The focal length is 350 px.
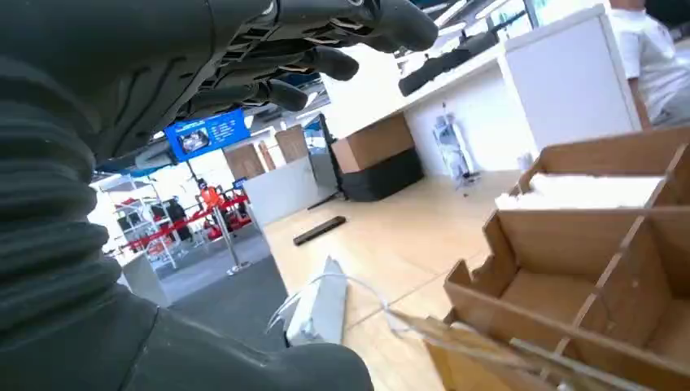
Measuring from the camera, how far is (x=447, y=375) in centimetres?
25.0

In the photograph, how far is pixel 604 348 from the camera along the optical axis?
149 mm

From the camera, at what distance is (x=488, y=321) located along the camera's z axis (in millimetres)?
223

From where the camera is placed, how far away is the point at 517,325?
7.81 inches

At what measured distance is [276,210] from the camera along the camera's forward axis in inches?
64.92

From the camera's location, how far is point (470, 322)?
246 mm

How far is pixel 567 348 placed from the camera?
16.1 centimetres

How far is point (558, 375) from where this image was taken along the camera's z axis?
156 millimetres
